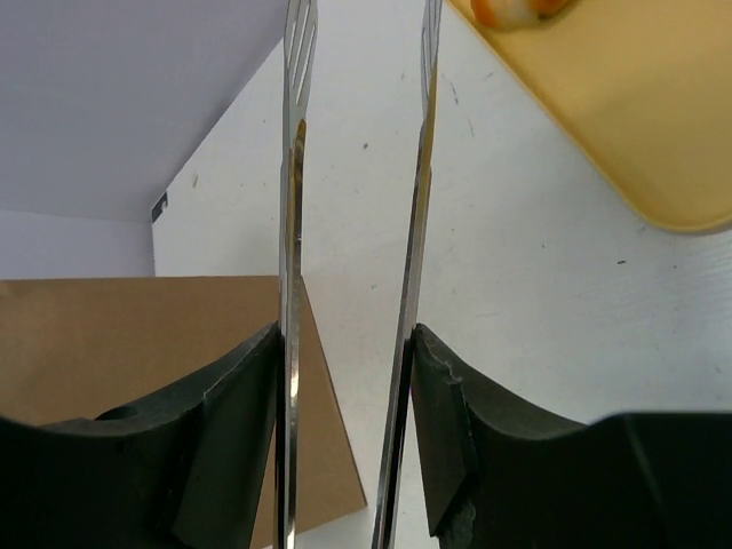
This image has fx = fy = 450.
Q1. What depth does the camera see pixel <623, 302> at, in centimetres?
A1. 26.6 cm

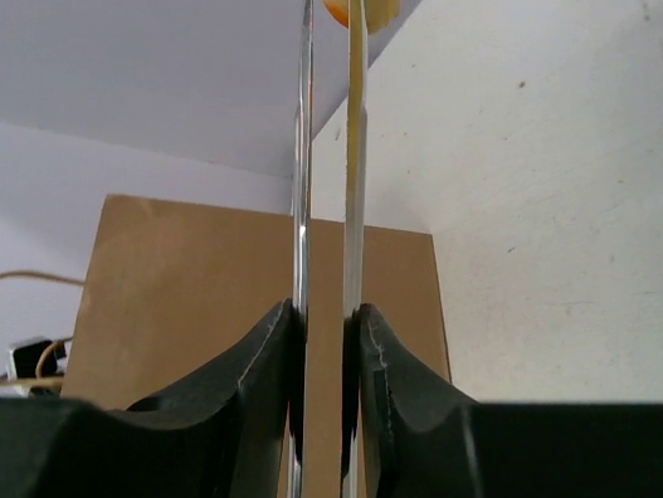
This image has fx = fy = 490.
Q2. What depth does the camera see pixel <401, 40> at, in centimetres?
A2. 65.5 cm

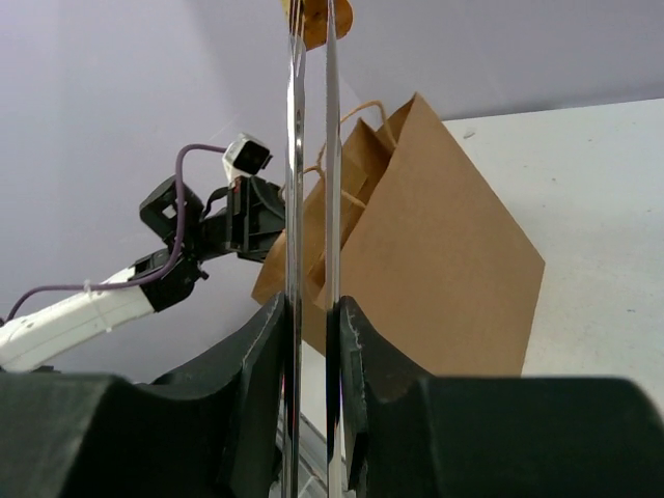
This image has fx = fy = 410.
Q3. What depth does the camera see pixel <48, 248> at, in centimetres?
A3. 74.3 cm

